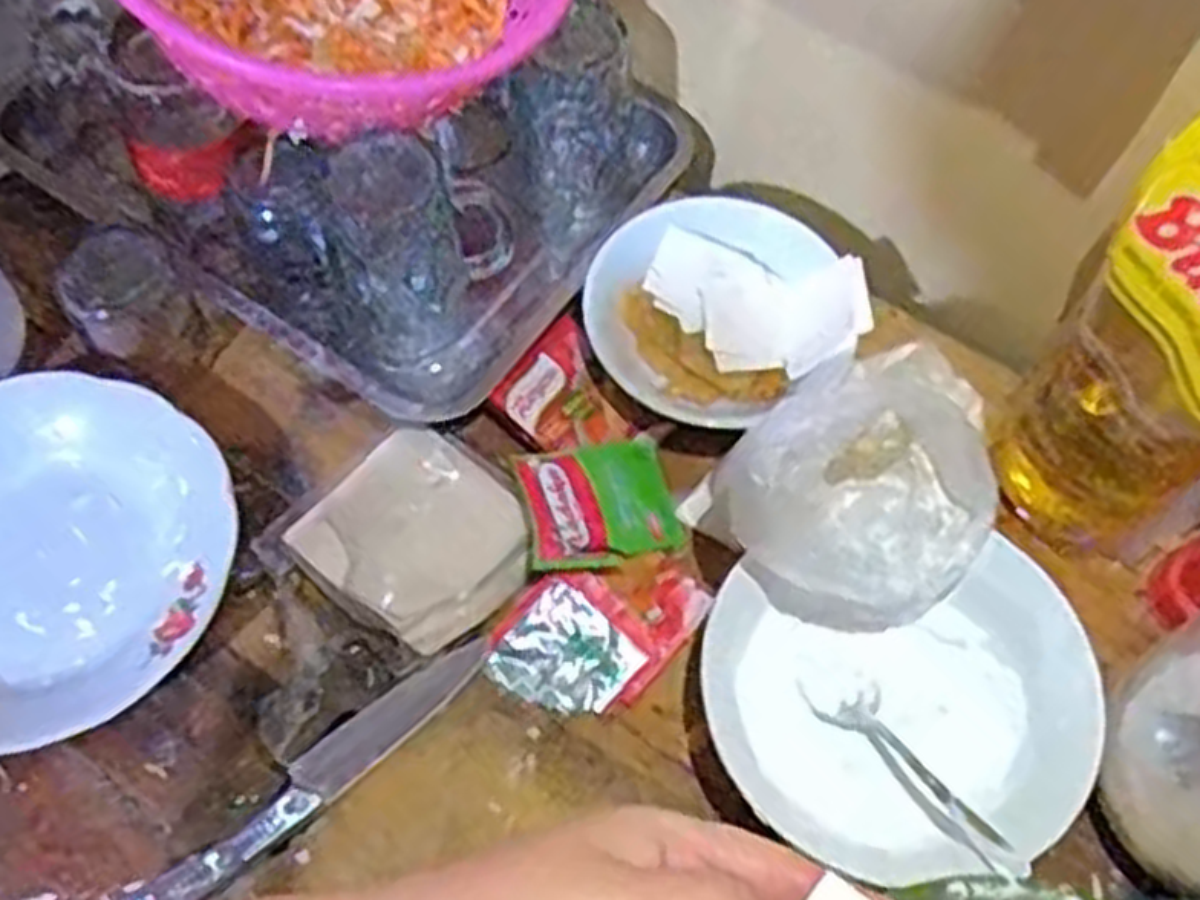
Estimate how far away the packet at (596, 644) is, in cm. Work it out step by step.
Endpoints: (491, 631), (695, 631)
Actual size ≈ 11.0 cm
Size in the image = 695 − 491 = 204 px
Focal length ≈ 1170 px
Distance from the camera = focal length × actual size / size in the image = 1170 × 11.0 / 204 = 63.1 cm
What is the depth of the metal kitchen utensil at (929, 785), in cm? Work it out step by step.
Endpoints: (803, 688), (1013, 883)
Actual size ≈ 14.0 cm
Size in the image = √((1013 − 803)² + (883 − 688)²) = 287 px
Distance from the camera = focal length × actual size / size in the image = 1170 × 14.0 / 287 = 57.1 cm
